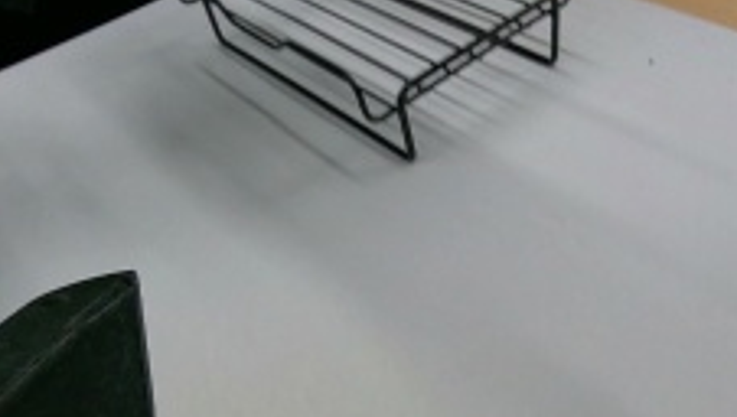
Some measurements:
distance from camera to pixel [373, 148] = 14.6 inches
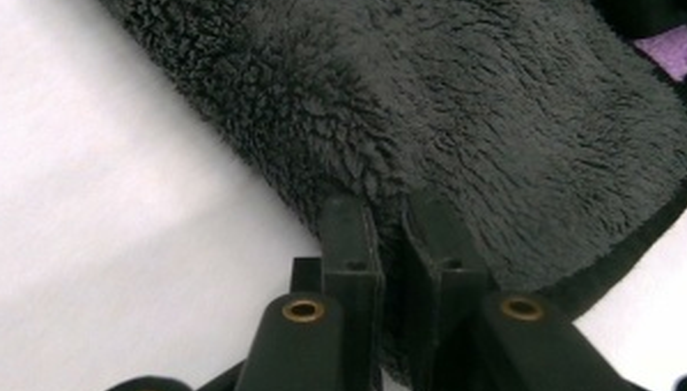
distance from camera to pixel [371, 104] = 4.1 inches
